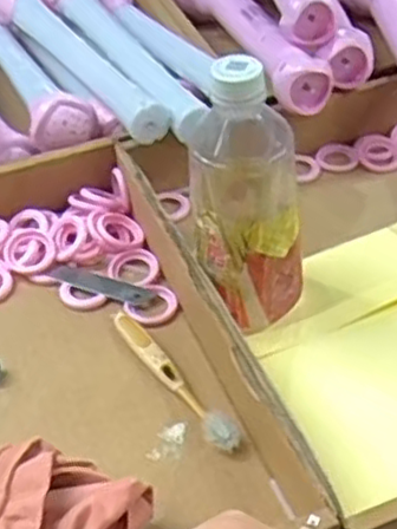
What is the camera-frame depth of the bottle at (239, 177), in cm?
51.8
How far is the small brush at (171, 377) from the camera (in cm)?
52.2
